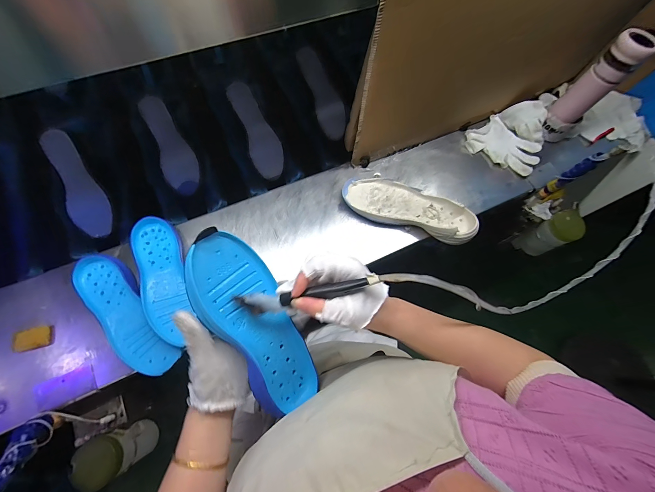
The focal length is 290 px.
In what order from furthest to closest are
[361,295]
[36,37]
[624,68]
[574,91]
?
1. [574,91]
2. [624,68]
3. [36,37]
4. [361,295]

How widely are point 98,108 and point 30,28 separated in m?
0.443

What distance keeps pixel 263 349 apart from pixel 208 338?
7.1 cm

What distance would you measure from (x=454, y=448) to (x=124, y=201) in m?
0.733

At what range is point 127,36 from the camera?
17.49 inches

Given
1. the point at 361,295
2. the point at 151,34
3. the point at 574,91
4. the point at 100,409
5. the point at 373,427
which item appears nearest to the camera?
the point at 373,427

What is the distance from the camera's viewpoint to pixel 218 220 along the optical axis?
601 millimetres

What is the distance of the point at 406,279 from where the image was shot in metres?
0.301

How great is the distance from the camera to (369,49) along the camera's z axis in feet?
1.377

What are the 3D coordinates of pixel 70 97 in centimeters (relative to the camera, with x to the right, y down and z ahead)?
(-64.7, -37.5, 72.8)

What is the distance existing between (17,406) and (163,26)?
2.171 ft

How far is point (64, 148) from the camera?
1.924 feet

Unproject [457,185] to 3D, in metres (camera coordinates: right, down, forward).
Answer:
(0.307, -0.144, 0.686)

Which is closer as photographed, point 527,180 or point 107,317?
point 107,317

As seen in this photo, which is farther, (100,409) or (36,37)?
(100,409)

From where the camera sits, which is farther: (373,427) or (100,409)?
(100,409)

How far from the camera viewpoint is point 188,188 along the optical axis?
25.98 inches

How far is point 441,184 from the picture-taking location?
68.2 centimetres

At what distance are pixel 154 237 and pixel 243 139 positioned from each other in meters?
0.298

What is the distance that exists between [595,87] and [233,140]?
0.823 m

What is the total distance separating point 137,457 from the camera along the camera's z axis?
0.534 metres

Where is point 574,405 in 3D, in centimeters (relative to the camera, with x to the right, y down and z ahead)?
(20.7, 13.4, 24.3)

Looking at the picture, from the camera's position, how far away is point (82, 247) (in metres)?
0.607
